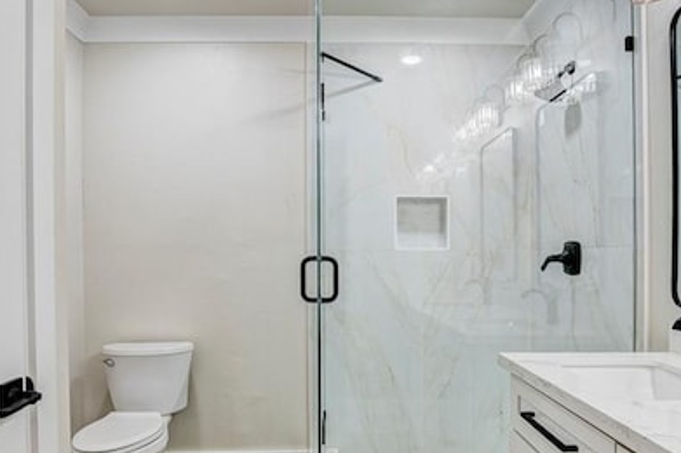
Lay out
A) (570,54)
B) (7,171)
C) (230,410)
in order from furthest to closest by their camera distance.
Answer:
(230,410) > (570,54) > (7,171)

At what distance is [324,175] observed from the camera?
238 centimetres

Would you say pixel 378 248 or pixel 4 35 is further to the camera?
pixel 378 248

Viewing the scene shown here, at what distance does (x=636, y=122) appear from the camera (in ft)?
5.98

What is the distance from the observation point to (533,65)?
7.79 ft

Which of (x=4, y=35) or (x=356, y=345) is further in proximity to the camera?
(x=356, y=345)

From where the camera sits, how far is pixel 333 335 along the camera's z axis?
7.89ft

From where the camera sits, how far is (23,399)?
100cm

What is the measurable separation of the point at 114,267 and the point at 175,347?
583 millimetres

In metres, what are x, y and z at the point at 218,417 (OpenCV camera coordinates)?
(-0.67, 1.06, 2.71)

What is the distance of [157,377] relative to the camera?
8.24ft

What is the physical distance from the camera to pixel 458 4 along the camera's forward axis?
7.74ft

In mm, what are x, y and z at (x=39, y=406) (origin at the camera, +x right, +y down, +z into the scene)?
(-660, 398, 1092)

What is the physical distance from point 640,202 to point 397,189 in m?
1.03

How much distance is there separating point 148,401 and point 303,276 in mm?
1003

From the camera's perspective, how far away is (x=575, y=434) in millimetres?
1082

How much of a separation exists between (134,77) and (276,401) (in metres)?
1.94

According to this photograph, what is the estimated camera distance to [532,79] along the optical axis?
2375 mm

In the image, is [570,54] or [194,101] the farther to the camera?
[194,101]

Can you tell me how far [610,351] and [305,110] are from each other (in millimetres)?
1901

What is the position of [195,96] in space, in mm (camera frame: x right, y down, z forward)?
(-788, -701, 2815)

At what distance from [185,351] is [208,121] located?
4.08 feet

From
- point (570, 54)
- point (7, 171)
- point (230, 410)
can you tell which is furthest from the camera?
point (230, 410)
